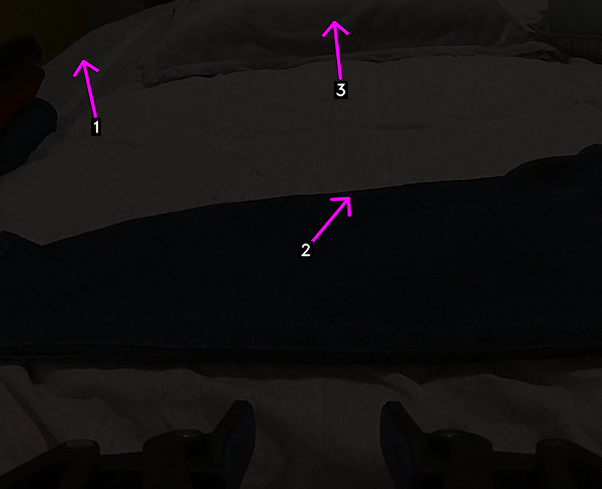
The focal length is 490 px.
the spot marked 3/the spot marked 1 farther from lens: the spot marked 1
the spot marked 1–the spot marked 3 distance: 53.8 centimetres
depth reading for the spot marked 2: 37.2 centimetres
